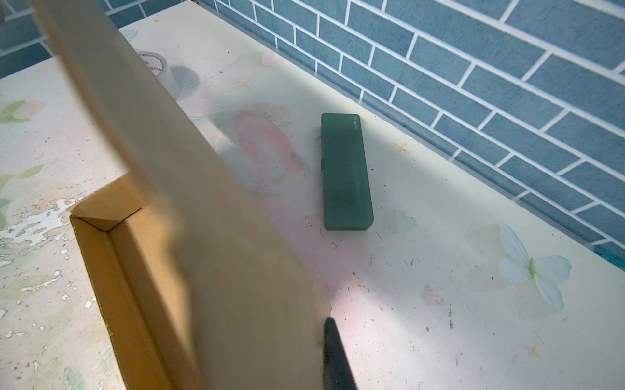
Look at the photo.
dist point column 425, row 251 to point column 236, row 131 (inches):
14.2
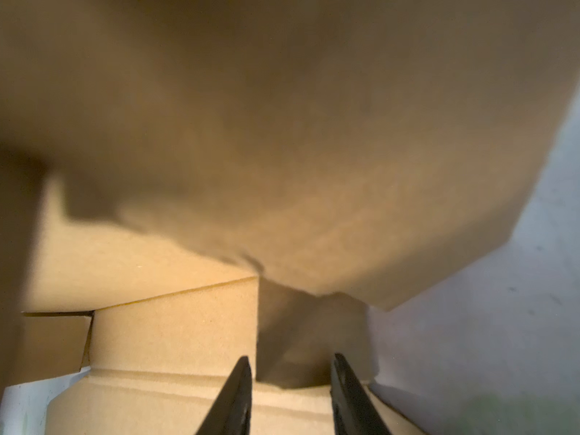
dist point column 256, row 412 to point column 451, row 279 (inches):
4.2
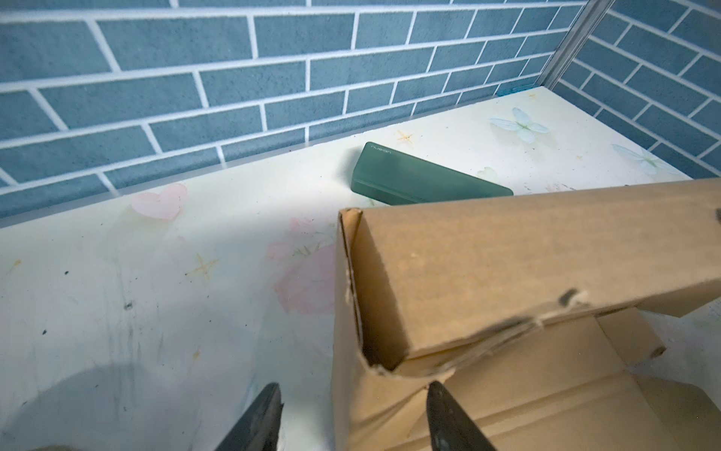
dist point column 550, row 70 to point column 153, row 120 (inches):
32.5
